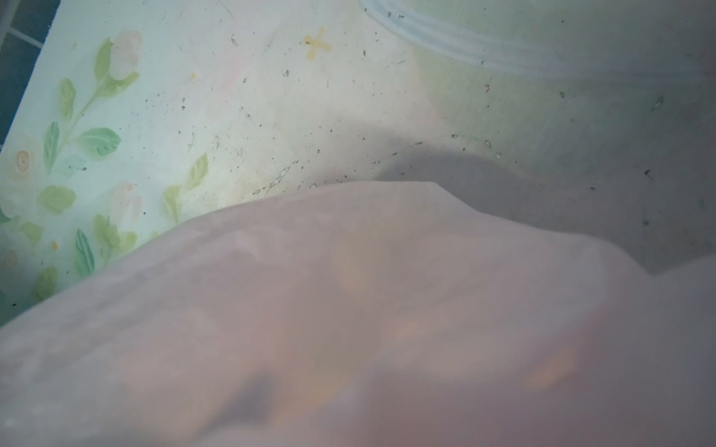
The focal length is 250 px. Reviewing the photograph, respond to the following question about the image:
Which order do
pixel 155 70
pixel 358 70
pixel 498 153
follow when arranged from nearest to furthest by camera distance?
pixel 498 153
pixel 358 70
pixel 155 70

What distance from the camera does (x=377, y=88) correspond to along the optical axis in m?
0.181

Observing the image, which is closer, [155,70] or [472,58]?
[472,58]

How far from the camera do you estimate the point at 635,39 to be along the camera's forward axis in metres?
0.144

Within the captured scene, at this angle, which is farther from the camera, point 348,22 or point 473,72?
point 348,22

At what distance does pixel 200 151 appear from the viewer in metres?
0.219

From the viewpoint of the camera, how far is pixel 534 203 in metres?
0.153

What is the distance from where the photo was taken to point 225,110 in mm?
213

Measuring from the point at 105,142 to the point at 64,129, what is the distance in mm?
62

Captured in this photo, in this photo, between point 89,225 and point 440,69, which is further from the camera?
point 89,225

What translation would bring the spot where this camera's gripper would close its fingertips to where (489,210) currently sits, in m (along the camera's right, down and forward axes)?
(0.080, -0.063, 0.064)

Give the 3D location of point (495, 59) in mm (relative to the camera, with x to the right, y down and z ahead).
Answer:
(85, -104, 162)

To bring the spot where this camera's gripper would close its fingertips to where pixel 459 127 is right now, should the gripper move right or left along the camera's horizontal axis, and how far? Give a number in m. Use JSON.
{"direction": "right", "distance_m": 0.064}

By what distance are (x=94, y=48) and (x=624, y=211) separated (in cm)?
46.4

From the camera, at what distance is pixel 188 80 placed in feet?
0.736

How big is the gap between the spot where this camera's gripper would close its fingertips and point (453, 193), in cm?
11.8

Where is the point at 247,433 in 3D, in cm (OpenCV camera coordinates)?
(-3.0, 4.9, 6.5)

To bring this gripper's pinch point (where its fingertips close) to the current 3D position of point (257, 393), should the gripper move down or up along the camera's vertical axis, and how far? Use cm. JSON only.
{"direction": "down", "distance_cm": 3.4}

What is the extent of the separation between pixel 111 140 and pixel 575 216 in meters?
0.390

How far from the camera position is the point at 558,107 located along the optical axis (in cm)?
15.2

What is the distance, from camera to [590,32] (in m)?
0.149

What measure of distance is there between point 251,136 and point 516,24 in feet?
0.659

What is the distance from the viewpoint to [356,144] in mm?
183

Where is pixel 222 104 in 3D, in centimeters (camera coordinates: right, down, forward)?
(-12.1, -10.2, 21.5)

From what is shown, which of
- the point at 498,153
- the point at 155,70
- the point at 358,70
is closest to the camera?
the point at 498,153

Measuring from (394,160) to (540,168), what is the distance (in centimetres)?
8.9

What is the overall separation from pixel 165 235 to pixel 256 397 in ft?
0.472
